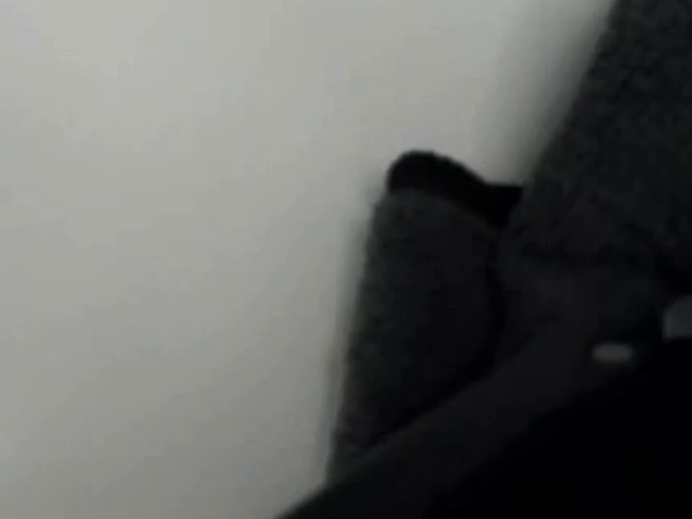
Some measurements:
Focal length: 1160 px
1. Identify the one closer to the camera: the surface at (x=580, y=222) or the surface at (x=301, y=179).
The surface at (x=580, y=222).
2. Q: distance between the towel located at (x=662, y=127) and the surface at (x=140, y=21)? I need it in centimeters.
7.8 cm.
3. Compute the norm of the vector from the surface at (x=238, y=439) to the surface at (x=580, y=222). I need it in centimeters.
5.4 cm.
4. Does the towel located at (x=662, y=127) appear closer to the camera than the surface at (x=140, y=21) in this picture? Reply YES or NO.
YES.
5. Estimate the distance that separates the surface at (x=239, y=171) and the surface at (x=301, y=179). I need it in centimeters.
0.9 cm.
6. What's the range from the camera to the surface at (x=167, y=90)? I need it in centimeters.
17.4 cm.
